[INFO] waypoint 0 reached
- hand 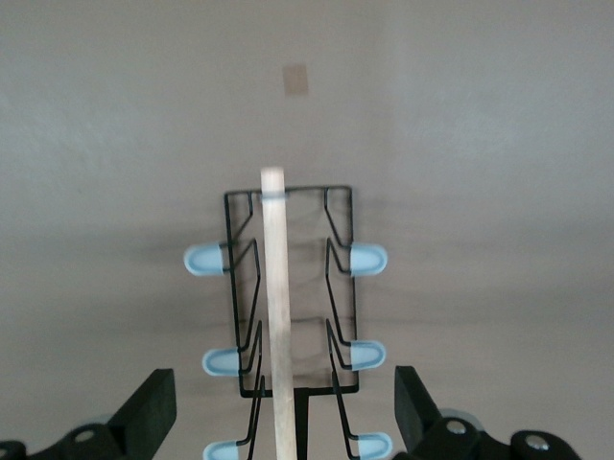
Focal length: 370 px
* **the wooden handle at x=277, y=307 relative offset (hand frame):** left 1 cm; up 1 cm; forward 7 cm
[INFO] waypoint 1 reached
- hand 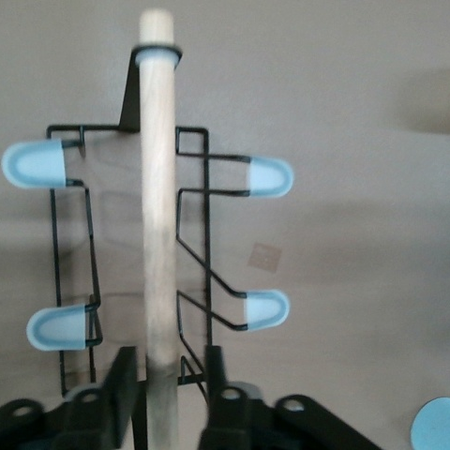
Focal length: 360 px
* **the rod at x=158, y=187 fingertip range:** 8 cm
